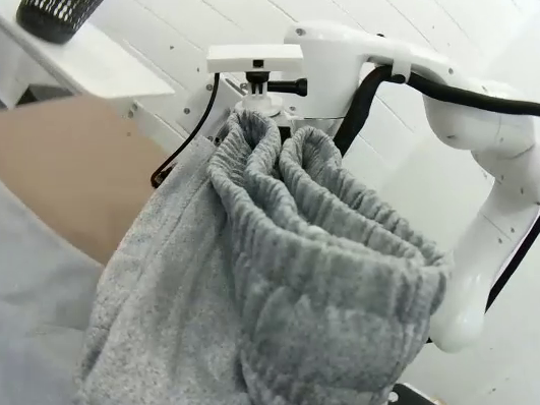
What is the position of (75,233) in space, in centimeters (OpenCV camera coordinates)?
(-23.1, 3.5, 39.5)

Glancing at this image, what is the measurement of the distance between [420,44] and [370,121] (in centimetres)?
46.9

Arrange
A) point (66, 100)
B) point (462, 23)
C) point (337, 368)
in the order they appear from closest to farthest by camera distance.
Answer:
point (337, 368) < point (66, 100) < point (462, 23)

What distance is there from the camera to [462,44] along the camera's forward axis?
148.5cm

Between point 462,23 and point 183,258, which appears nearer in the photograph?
point 183,258

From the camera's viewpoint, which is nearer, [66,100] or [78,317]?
[78,317]

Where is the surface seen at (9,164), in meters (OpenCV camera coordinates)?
(-0.330, -0.053, 0.384)

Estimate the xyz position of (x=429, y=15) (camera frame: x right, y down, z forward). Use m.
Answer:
(0.745, -0.883, 1.460)

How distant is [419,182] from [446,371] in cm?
109.9

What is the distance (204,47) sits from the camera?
153.8cm

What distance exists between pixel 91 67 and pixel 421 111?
4.653 ft

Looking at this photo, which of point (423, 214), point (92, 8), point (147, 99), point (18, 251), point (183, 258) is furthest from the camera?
point (423, 214)

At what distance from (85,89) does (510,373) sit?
249.2 centimetres

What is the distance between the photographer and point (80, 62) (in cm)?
82.0

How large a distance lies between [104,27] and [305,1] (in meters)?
0.948

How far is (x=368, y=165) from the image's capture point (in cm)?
170.4

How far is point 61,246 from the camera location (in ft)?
1.184

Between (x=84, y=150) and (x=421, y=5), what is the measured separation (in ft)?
5.220

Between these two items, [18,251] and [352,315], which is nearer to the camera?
[352,315]

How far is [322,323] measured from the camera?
0.283 feet

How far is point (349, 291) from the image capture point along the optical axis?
85mm

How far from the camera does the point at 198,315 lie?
10.3 cm

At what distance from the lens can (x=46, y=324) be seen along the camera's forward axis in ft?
0.904
